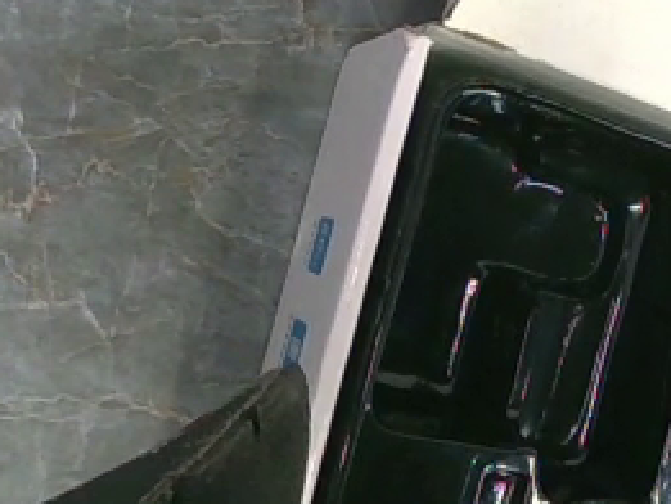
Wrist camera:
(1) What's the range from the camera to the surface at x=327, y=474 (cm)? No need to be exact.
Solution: 26 centimeters
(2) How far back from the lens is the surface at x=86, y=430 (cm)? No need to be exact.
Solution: 30 centimeters
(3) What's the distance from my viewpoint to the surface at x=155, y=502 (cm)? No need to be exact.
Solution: 10 centimeters
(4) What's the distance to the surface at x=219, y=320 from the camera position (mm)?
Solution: 307 millimeters
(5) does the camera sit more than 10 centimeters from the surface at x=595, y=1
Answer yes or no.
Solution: yes
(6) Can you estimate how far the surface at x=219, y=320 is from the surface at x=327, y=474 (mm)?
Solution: 66 millimeters
